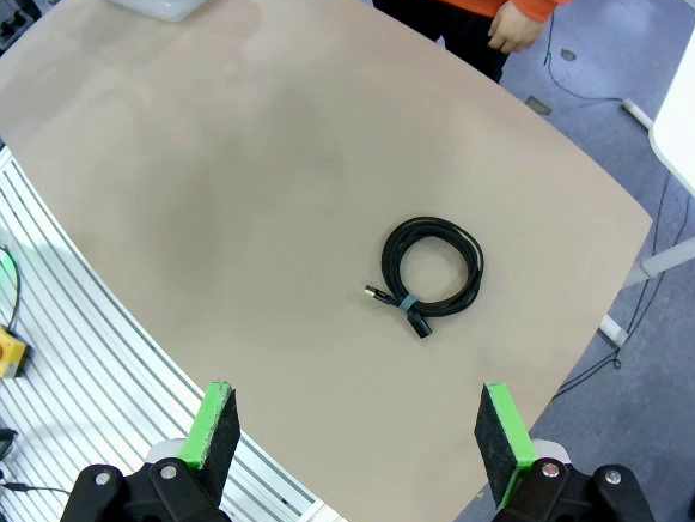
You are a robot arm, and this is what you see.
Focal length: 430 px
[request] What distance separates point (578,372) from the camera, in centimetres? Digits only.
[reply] 134.1
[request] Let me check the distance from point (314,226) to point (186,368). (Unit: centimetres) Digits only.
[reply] 23.8
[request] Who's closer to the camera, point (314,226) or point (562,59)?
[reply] point (314,226)
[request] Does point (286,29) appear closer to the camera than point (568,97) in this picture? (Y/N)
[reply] Y
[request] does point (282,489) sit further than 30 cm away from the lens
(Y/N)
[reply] Y
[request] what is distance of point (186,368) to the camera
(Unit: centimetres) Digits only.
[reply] 50.0
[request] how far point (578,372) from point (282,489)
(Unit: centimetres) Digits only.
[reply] 117.5
